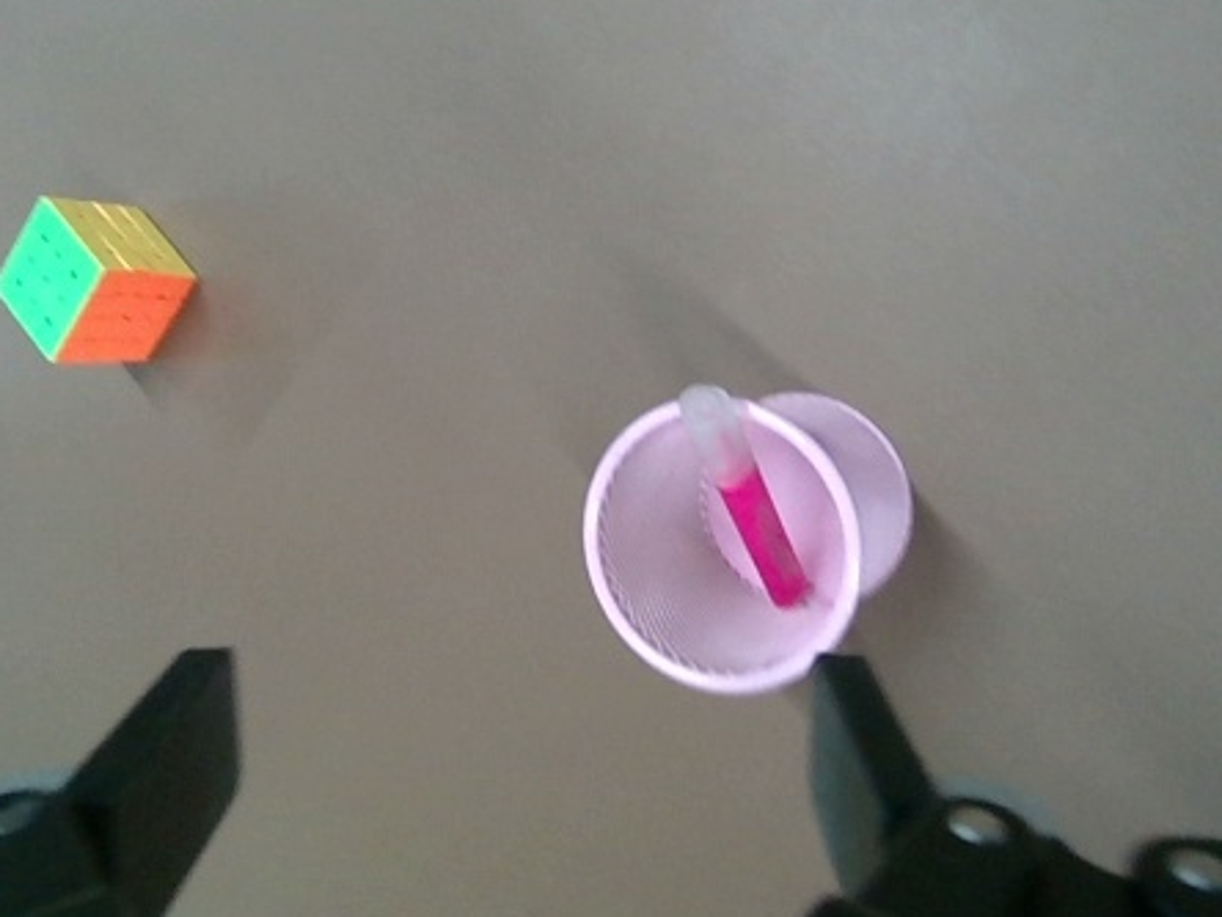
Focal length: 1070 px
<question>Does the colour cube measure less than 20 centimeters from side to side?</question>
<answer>Yes.</answer>
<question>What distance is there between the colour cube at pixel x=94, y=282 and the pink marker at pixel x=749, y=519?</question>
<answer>33.6 centimeters.</answer>
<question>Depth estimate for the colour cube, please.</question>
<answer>50.5 centimeters.</answer>
